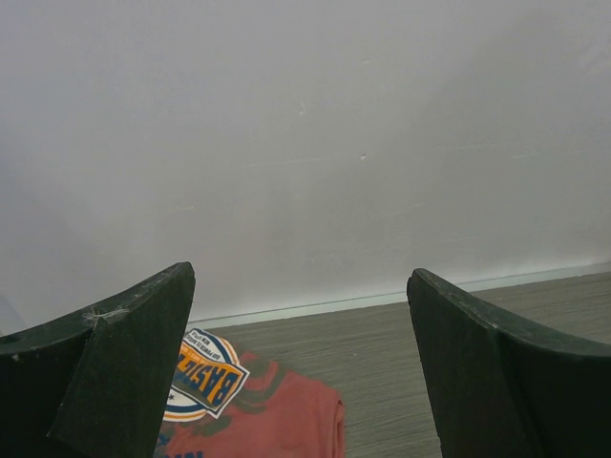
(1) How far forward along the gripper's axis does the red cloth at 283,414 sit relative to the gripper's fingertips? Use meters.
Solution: 0.021 m
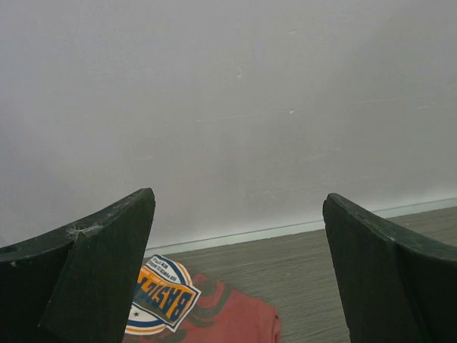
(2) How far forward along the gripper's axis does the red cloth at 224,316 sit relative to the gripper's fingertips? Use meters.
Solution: 0.011 m
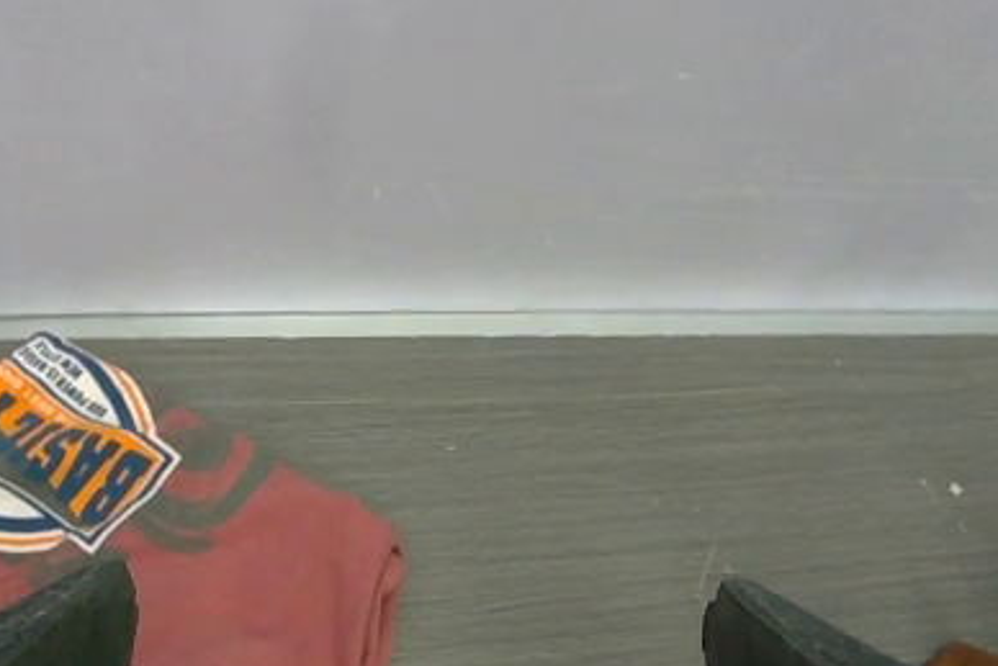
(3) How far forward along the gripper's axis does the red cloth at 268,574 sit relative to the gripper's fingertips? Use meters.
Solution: 0.171 m
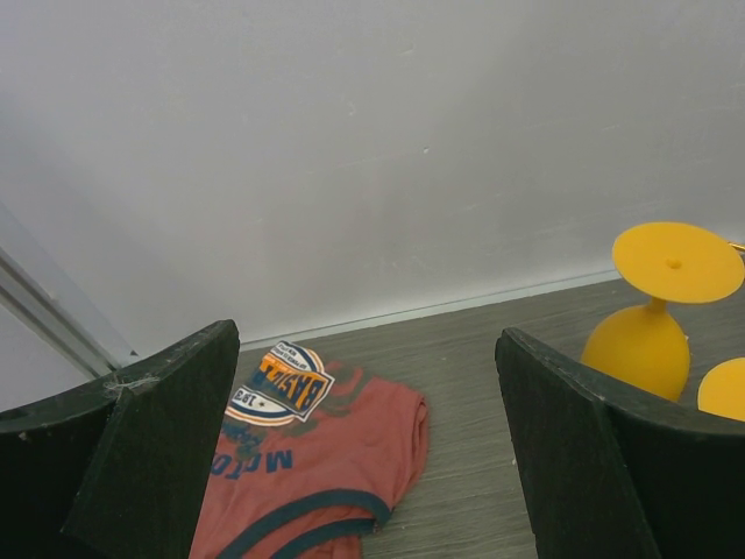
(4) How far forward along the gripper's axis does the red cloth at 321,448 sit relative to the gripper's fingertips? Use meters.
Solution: 0.091 m
